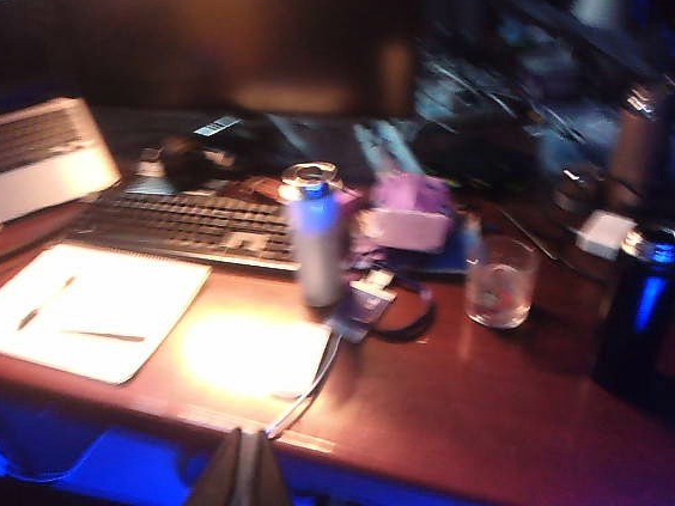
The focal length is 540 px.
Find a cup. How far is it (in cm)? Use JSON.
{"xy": [503, 263], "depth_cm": 70.8}
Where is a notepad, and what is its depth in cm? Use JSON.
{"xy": [85, 311], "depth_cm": 78.6}
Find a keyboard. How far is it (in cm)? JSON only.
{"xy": [202, 227], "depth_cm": 90.8}
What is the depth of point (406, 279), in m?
0.783
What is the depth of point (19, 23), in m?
1.044
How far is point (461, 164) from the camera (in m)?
0.983
